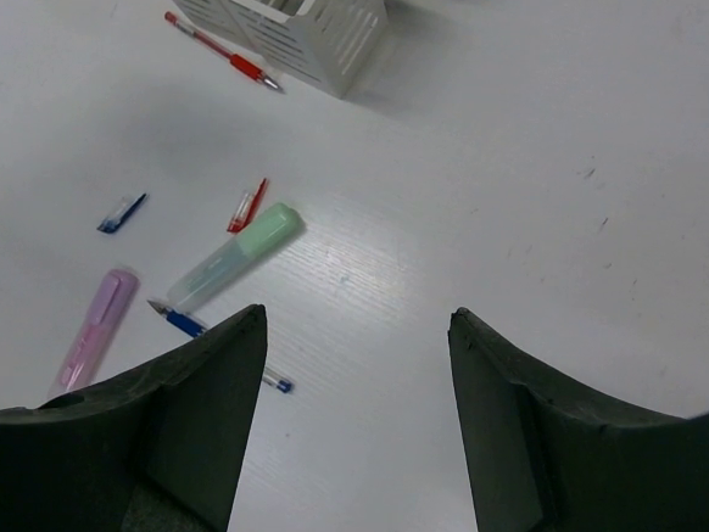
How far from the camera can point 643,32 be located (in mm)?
325

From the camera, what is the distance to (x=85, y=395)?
0.269 ft

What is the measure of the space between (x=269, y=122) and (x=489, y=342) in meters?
0.33

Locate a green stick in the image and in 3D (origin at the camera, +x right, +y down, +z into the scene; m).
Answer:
[233, 257], at (-0.091, -0.007, 0.363)

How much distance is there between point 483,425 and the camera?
0.10 m

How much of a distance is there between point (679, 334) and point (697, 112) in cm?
15.1

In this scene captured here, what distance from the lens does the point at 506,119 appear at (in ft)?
1.12

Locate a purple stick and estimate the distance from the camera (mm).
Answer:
(93, 337), 388 mm

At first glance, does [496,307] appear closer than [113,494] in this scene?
No

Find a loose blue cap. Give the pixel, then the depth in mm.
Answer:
(123, 212), 408 mm

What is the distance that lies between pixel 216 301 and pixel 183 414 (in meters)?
0.30

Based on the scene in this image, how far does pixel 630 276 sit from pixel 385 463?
0.683 ft

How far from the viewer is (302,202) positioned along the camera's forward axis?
0.37 meters

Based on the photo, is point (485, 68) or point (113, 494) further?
point (485, 68)

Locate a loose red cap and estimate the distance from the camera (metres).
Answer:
(247, 203), 0.381 metres

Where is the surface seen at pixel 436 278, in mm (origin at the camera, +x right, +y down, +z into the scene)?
(59, 9, 339)

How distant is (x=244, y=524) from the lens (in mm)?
351

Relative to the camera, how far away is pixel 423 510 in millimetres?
322

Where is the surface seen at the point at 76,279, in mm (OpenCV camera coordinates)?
(-235, 11, 412)

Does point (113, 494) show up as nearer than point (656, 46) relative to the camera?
Yes

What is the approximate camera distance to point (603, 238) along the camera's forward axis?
1.035 ft
